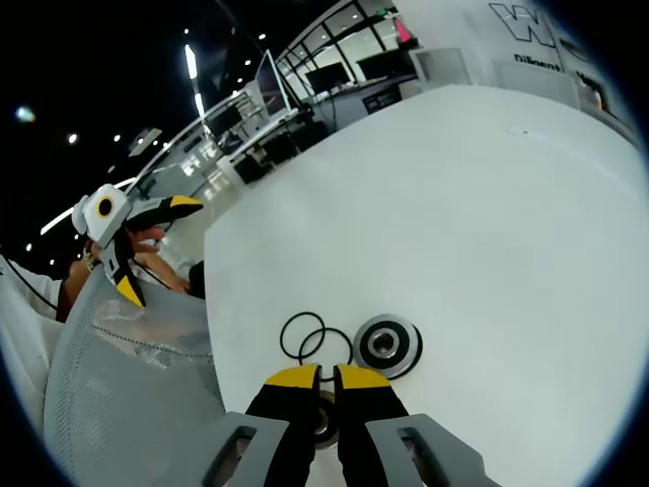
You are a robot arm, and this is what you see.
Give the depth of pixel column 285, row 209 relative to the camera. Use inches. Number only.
13.4
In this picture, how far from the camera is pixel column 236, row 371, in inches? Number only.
6.8
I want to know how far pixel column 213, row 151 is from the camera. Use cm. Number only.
417.5
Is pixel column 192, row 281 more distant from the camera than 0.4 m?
Yes
